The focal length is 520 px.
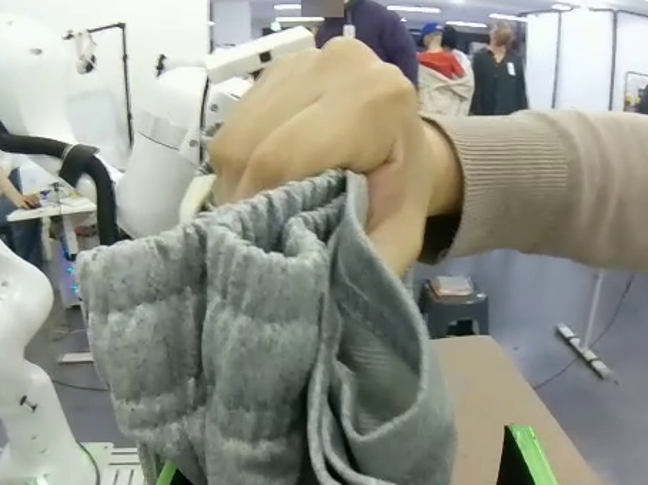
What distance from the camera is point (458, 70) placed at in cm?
388.7

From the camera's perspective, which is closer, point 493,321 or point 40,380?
point 40,380

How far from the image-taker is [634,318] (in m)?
2.612

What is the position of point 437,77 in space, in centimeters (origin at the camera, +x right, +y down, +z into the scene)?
(86.8, -131.1, 388.0)

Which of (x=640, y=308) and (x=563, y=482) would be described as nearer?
(x=563, y=482)

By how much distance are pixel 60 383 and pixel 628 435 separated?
257.7cm

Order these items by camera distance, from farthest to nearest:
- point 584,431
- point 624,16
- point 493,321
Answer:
point 624,16
point 493,321
point 584,431

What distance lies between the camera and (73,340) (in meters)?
2.587

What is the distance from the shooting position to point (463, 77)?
3.876m

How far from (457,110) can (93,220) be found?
2.840 m

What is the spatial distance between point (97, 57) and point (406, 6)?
15.861ft

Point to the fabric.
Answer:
(280, 408)

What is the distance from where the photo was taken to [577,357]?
2294 millimetres

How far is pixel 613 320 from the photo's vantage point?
260.7 centimetres

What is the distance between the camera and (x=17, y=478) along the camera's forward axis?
675mm

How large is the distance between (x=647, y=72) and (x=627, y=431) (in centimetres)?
400.5

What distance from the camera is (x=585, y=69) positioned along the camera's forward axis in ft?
15.578

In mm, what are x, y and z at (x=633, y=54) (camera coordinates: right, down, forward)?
(2986, -1945, 4259)
